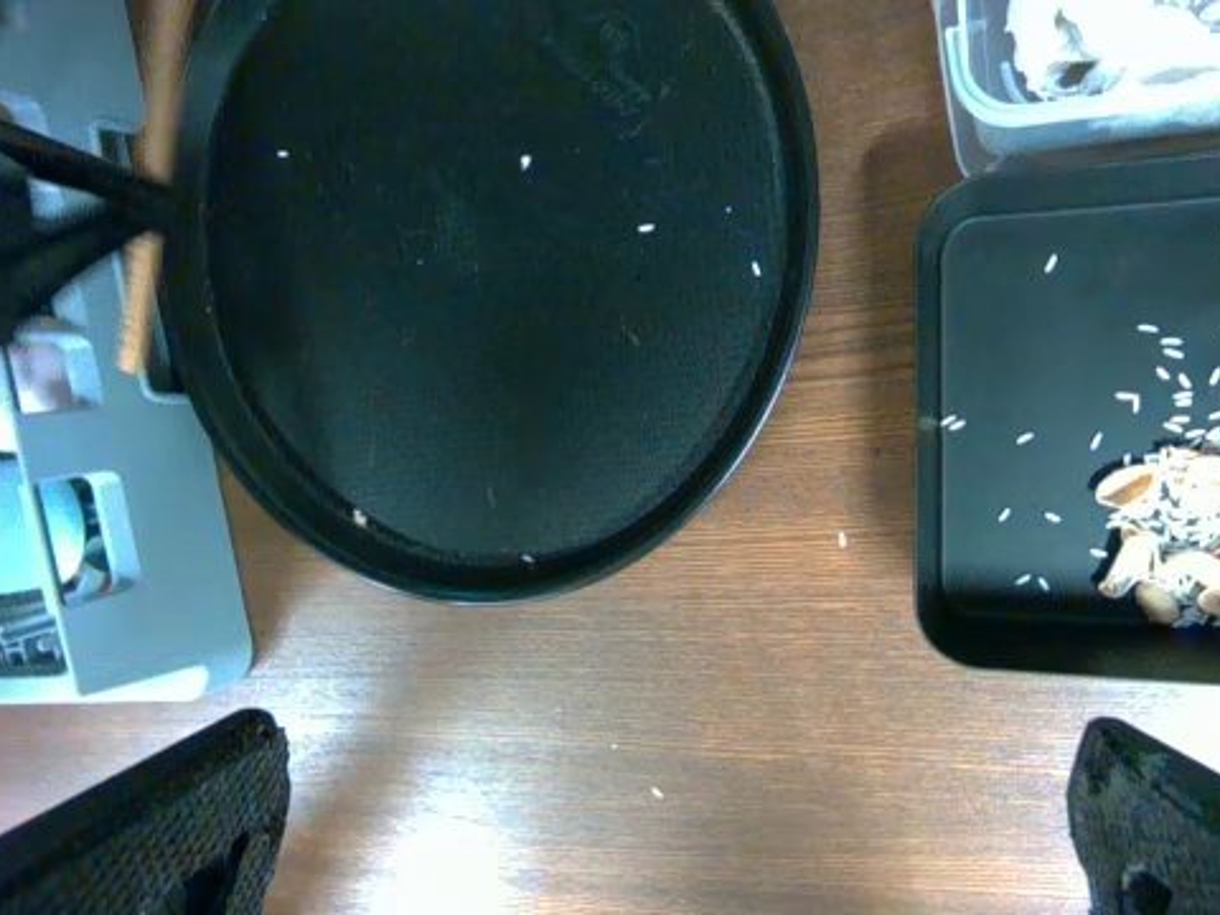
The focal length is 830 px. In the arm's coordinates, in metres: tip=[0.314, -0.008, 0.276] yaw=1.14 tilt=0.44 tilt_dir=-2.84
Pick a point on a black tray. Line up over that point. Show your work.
Black tray: pixel (1033, 352)
Spot straight below the gripper: (870, 470)
Error right in the image ≈ 0.065 m
Error up in the image ≈ 0.053 m
Image right, in the arm's axes = (cos(yaw), sin(yaw)) = (cos(1.14), sin(1.14)) = (0.418, 0.909)
Image up, in the arm's axes = (-sin(yaw), cos(yaw)) = (-0.909, 0.418)
Move = error right · image right + error up · image up = 0.065 · (0.418, 0.909) + 0.053 · (-0.909, 0.418) = (-0.021, 0.081) m
Goal = tip + move = (0.314, -0.008) + (-0.021, 0.081) = (0.293, 0.073) m
Length of the move = √((-0.021)² + 0.081²) = 0.084 m
Lined up already (within 0.02 m)? 0.084 ≥ 0.02, so no
